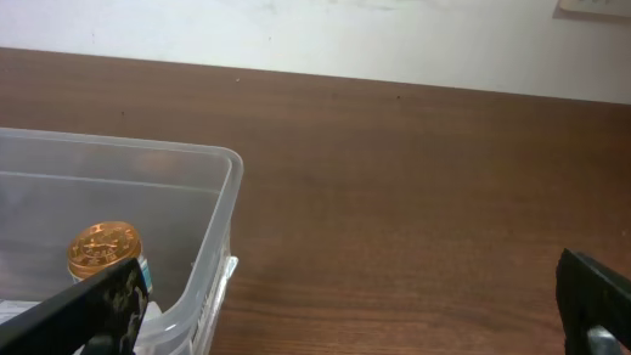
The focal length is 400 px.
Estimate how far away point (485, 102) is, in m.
0.60
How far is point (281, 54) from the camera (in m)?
0.61
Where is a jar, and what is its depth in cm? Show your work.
Pixel: (107, 243)
Endpoints: (69, 246), (145, 259)
Size in the image = sqrt((145 - 69)^2 + (259 - 246)^2) = 77 px
Actual size ≈ 4.4 cm
Distance = focal length * actual size / size in the image = 400 * 4.4 / 77 = 22.9 cm
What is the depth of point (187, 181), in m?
0.27
